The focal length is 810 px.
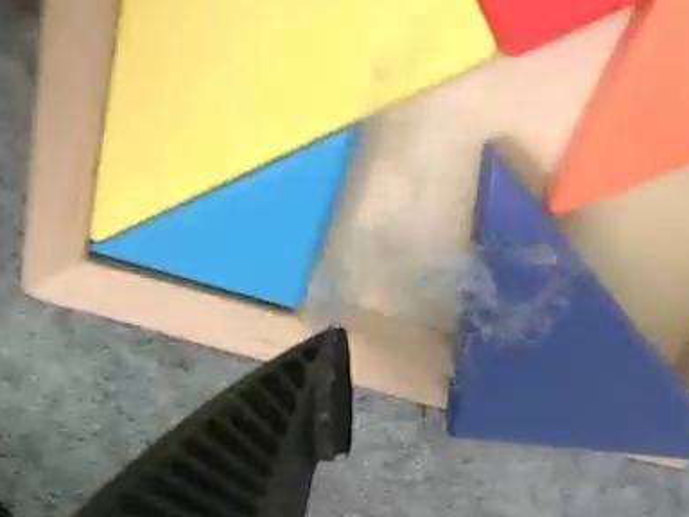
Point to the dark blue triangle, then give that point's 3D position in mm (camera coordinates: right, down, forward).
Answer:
(549,340), at (32, 13, 128)

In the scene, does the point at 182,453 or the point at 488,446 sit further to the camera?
the point at 488,446

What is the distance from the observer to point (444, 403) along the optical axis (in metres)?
0.153

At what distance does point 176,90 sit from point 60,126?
0.020 meters

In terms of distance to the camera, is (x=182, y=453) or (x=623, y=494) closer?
(x=182, y=453)

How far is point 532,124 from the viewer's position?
126mm

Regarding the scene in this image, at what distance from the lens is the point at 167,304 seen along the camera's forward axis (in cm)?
14.4

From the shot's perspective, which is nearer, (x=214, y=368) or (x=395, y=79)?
(x=395, y=79)

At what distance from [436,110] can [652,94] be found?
0.032m

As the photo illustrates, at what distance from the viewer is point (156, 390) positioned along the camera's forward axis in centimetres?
16.5

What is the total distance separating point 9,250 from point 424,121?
0.256 ft

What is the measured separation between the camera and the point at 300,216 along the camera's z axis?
0.134m

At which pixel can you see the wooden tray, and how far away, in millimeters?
(70, 49), 122 millimeters

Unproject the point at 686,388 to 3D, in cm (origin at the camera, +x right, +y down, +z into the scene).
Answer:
(5.6, 2.1, 13.3)

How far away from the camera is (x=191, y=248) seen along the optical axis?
14.0 centimetres

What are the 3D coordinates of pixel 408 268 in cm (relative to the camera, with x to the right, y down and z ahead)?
(1.1, 0.2, 13.8)

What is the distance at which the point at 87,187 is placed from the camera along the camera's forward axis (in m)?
0.134

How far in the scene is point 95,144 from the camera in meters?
0.130

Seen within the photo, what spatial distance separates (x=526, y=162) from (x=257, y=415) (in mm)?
58
